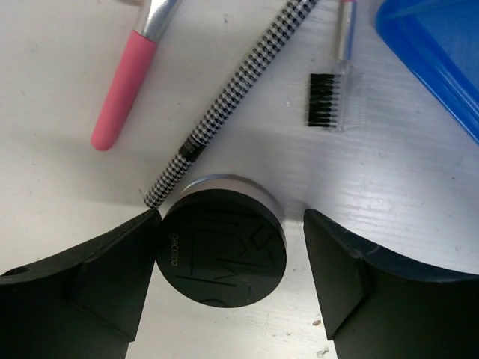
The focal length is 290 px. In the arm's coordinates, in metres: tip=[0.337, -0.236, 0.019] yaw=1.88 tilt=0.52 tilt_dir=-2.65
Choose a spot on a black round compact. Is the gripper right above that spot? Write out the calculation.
Black round compact: at (221, 246)
Spot straight below the gripper: (230, 215)
Error right in the picture ≈ -0.001 m
Error up in the picture ≈ -0.004 m
Picture right, in the arm's axes = (cos(yaw), sin(yaw)) = (cos(1.88), sin(1.88)) = (-0.304, 0.953)
Picture up, in the arm's axes = (-sin(yaw), cos(yaw)) = (-0.953, -0.304)
Move = error right * picture right + error up * picture up = -0.001 * (-0.304, 0.953) + (-0.004) * (-0.953, -0.304) = (0.004, 0.000) m
Target = tip + move = (0.337, -0.236) + (0.004, 0.000) = (0.341, -0.236) m
Length of the move = sqrt(0.004^2 + 0.000^2) = 0.004 m
Lined up (within 0.02 m)? 0.004 < 0.02, so yes
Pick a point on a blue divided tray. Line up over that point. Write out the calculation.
Blue divided tray: at (432, 34)
Spot straight below the gripper: (230, 215)
Error right in the picture ≈ 0.079 m
Error up in the picture ≈ 0.082 m
Picture right, in the arm's axes = (cos(yaw), sin(yaw)) = (cos(1.88), sin(1.88)) = (-0.304, 0.953)
Picture up, in the arm's axes = (-sin(yaw), cos(yaw)) = (-0.953, -0.304)
Move = error right * picture right + error up * picture up = 0.079 * (-0.304, 0.953) + 0.082 * (-0.953, -0.304) = (-0.102, 0.050) m
Target = tip + move = (0.337, -0.236) + (-0.102, 0.050) = (0.235, -0.186) m
Length of the move = sqrt((-0.102)^2 + 0.050^2) = 0.114 m
Lined up before the move (within 0.02 m)? 0.114 >= 0.02, so no
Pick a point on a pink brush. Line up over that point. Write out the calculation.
Pink brush: at (155, 15)
Spot straight below the gripper: (230, 215)
Error right in the picture ≈ -0.029 m
Error up in the picture ≈ 0.090 m
Picture right, in the arm's axes = (cos(yaw), sin(yaw)) = (cos(1.88), sin(1.88)) = (-0.304, 0.953)
Picture up, in the arm's axes = (-sin(yaw), cos(yaw)) = (-0.953, -0.304)
Move = error right * picture right + error up * picture up = -0.029 * (-0.304, 0.953) + 0.090 * (-0.953, -0.304) = (-0.077, -0.055) m
Target = tip + move = (0.337, -0.236) + (-0.077, -0.055) = (0.260, -0.291) m
Length of the move = sqrt((-0.077)^2 + (-0.055)^2) = 0.095 m
Lined up before the move (within 0.02 m)? 0.095 >= 0.02, so no
